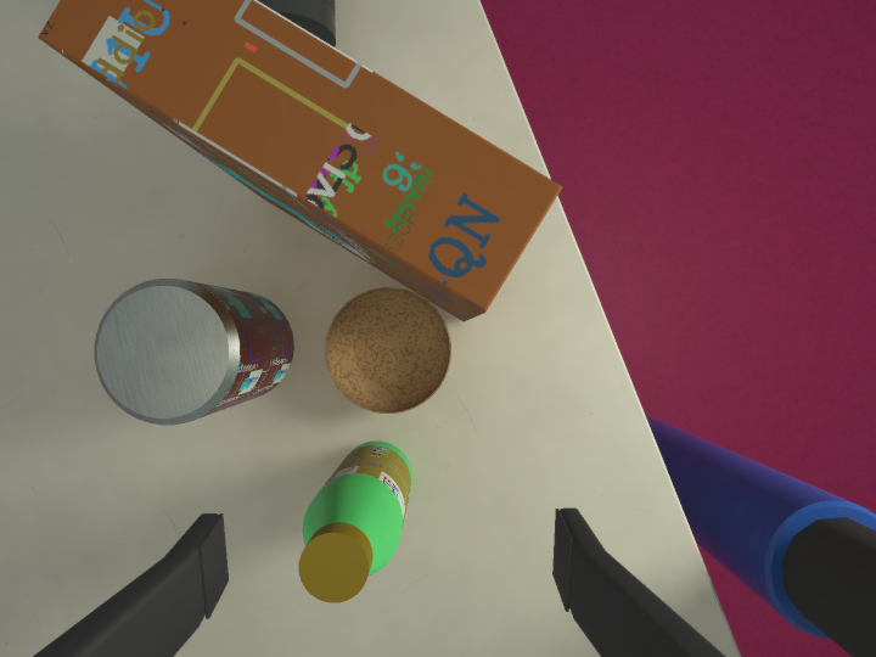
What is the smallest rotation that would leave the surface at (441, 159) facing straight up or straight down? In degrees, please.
0°
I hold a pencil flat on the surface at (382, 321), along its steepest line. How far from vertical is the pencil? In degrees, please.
90°
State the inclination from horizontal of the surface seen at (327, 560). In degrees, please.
0°
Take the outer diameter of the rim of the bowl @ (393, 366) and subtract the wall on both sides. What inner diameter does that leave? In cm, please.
8.0 cm
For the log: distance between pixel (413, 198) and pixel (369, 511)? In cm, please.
16.1 cm
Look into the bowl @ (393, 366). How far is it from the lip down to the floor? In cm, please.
2.0 cm
